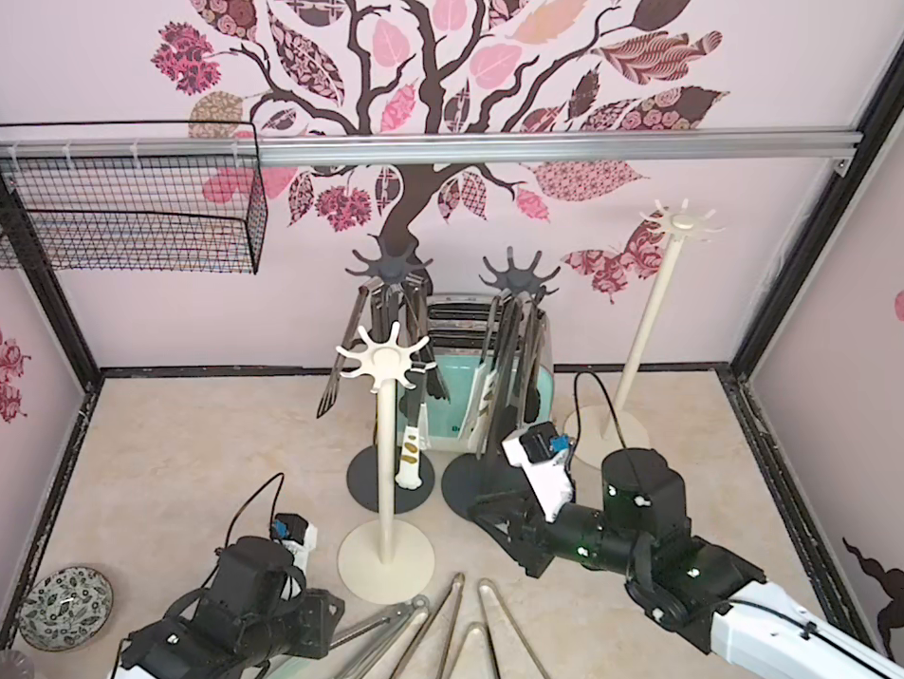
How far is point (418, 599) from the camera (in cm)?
95.7
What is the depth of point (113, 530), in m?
1.03
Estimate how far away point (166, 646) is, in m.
0.57
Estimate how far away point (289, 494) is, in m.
1.07
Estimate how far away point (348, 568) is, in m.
0.99
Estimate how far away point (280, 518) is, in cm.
74.1
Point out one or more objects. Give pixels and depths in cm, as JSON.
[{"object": "steel tongs", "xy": [484, 588], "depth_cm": 96.5}, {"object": "steel tongs white tips", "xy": [477, 419], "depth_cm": 86.5}, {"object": "short steel tongs", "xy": [476, 628], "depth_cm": 92.3}, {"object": "slim steel tongs", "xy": [444, 648], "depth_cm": 89.4}, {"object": "long steel tongs", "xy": [420, 612], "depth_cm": 93.8}]
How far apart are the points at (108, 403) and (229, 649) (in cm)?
74.2
